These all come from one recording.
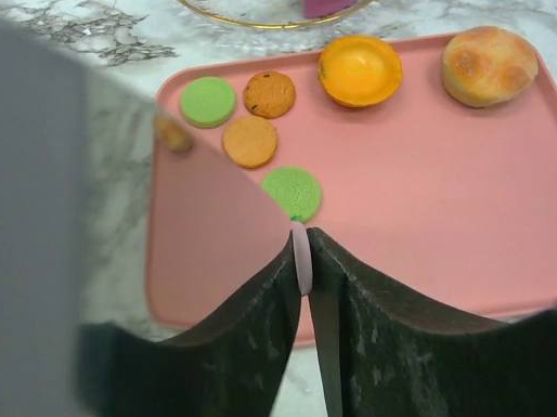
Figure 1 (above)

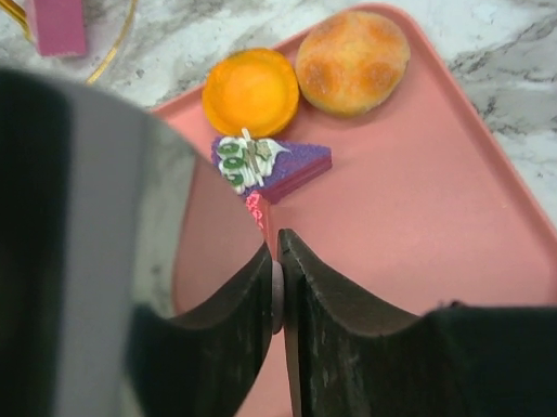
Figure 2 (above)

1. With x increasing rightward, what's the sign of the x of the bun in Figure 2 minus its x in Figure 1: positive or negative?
Negative.
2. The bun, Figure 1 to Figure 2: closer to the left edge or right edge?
Left edge.
